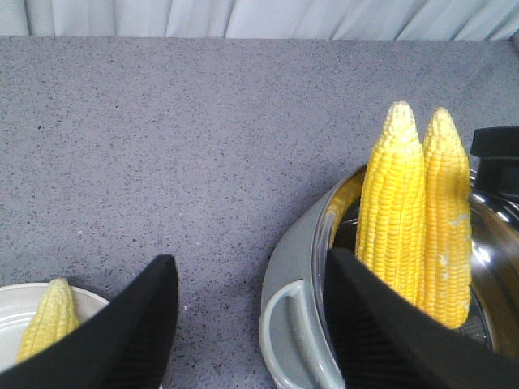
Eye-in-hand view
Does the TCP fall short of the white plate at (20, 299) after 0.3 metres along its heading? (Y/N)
N.
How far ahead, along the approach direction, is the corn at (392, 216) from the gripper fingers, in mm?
161 millimetres.
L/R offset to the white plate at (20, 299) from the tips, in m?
Left by 0.175 metres.
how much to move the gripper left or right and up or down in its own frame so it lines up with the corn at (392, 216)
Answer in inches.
Right by 4.2 inches, then down by 2.5 inches.
